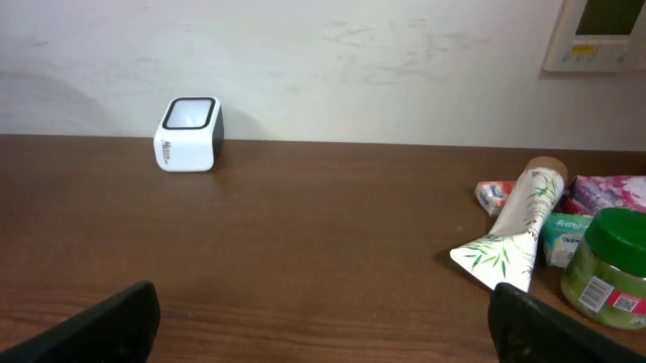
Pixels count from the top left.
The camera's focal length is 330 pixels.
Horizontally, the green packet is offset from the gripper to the right.
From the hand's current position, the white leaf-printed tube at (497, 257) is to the right.
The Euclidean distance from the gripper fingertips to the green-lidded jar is 0.29 meters.
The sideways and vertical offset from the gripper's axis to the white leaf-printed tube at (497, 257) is 0.17 meters to the right and 0.13 meters down.
